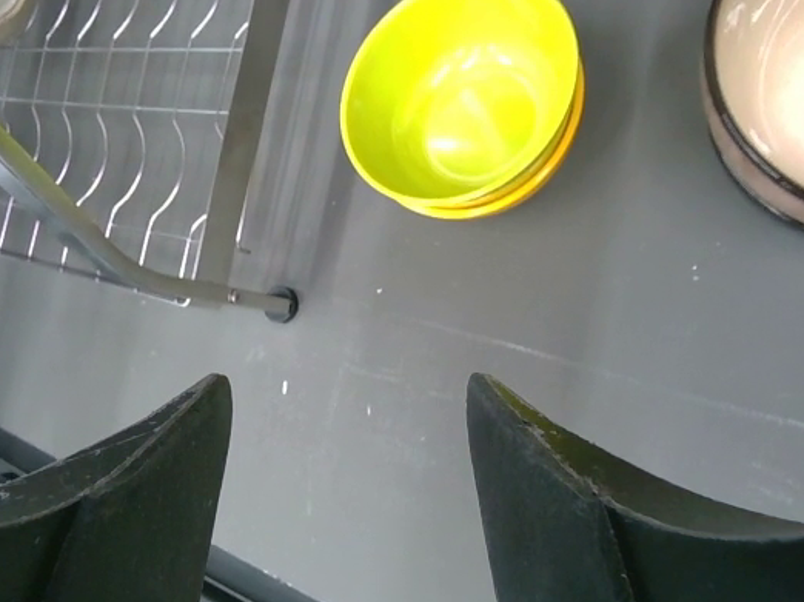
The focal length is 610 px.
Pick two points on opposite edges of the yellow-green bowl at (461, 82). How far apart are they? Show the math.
Physical span ≈ 11.3 cm
Edge pixels: (348, 152), (572, 25)
Span in pixels = √((572 - 348)² + (152 - 25)²) = 257 px
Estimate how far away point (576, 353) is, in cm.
31.2
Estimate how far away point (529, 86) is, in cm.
30.2
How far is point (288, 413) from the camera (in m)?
0.389
